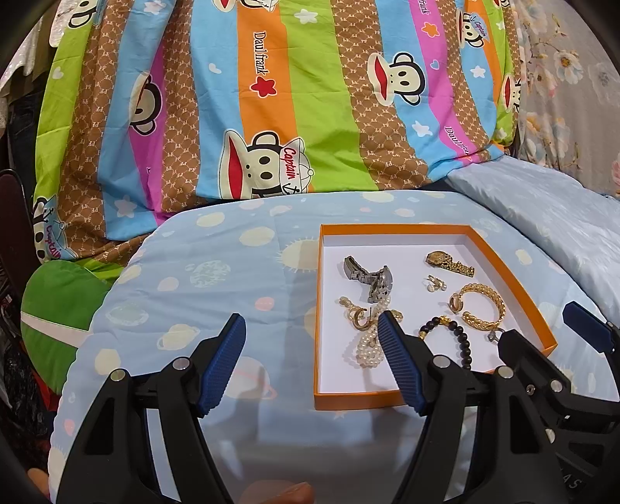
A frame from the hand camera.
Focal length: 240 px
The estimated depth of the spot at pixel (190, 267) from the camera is 28 centimeters.
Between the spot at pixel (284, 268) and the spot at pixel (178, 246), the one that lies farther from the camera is the spot at pixel (178, 246).
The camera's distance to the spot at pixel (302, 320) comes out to 21 centimeters.
